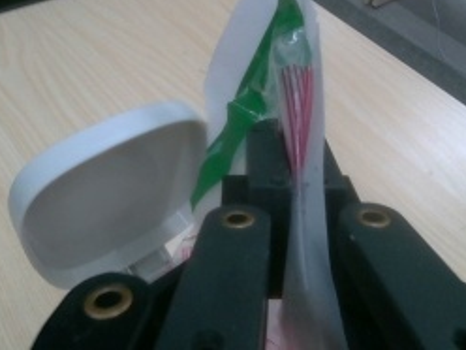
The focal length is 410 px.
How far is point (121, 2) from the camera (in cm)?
47.0
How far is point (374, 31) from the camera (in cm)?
176.1
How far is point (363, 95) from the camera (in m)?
0.427
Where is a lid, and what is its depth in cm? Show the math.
Position in the image: (100, 194)
Opposite edges: (20, 236), (196, 171)
Apparent span = sqrt((196 - 20)**2 + (236 - 171)**2) = 188 px
Physical span ~ 6.9 cm
Distance from the camera = focal length * physical span / apparent span = 410 * 6.9 / 188 = 15.0 cm
